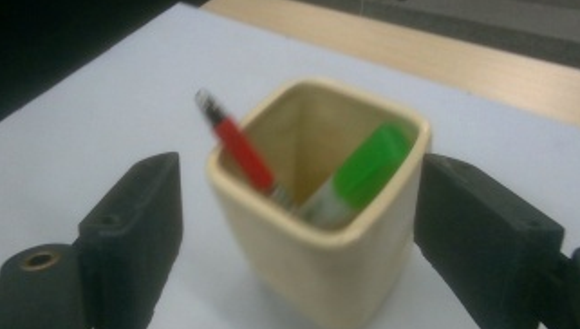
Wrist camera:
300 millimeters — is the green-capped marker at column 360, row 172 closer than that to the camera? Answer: yes
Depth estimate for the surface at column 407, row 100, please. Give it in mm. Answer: 350 millimeters
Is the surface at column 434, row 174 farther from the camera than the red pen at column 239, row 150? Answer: no
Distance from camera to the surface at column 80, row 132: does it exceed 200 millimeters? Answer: yes
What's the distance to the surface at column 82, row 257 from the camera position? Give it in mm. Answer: 64 millimeters
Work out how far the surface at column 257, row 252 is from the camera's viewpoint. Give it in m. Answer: 0.207 meters
